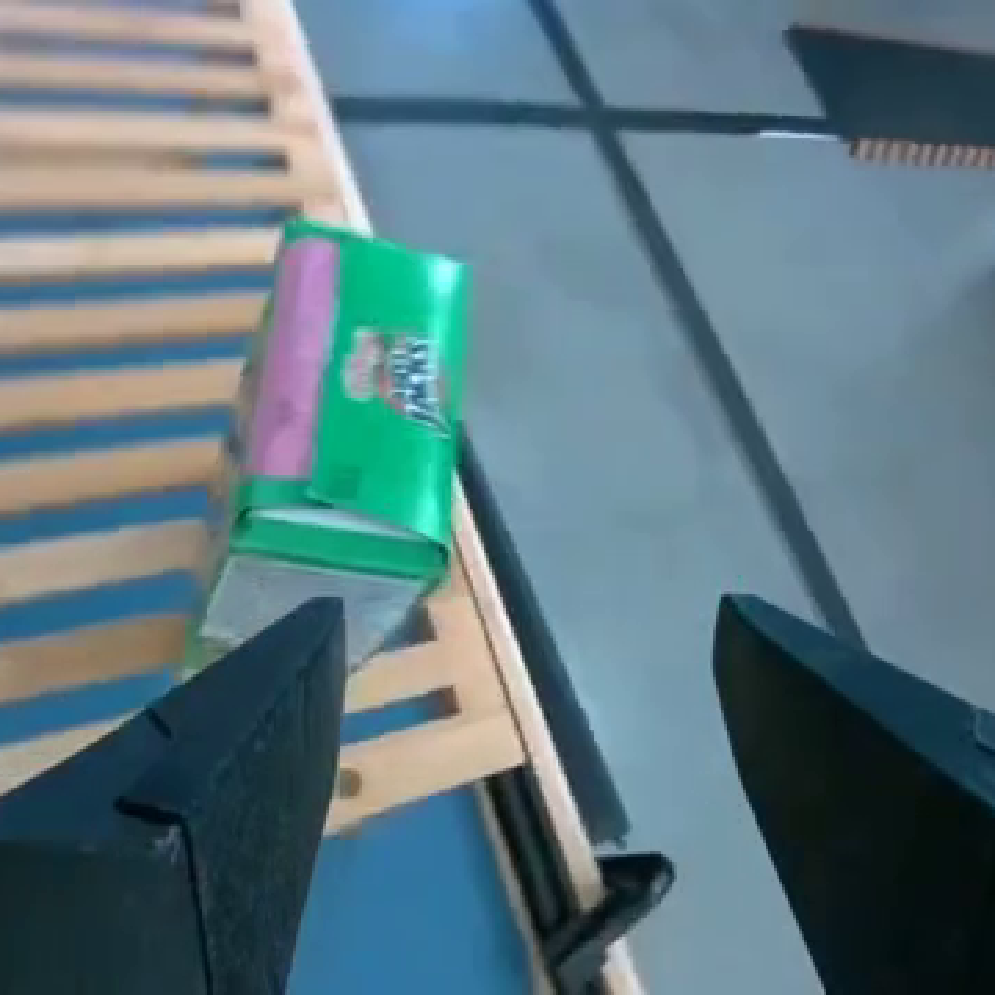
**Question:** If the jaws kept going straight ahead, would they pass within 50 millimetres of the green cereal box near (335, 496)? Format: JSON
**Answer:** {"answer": true}

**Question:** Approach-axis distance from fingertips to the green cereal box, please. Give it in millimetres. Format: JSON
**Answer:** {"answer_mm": 53}

